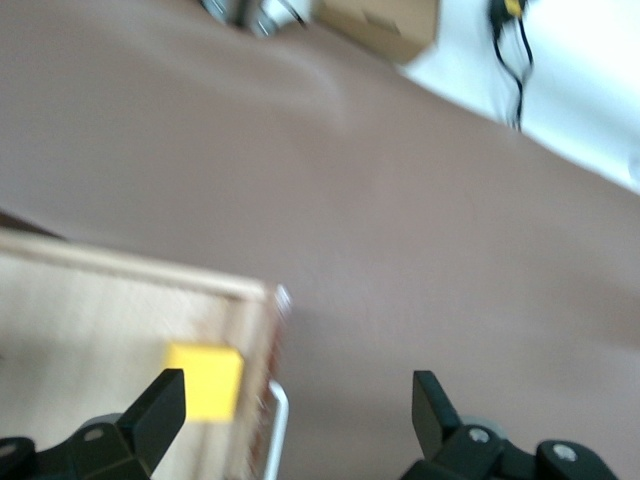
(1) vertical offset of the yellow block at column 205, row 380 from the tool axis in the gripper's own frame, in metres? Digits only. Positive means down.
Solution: 0.056
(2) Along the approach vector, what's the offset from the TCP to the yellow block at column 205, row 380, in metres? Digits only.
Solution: 0.133
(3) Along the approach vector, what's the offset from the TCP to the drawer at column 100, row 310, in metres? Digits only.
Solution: 0.140
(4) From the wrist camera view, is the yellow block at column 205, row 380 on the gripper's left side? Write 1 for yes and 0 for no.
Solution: 1
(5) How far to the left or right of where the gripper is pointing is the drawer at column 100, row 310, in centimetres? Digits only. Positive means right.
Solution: -16.6
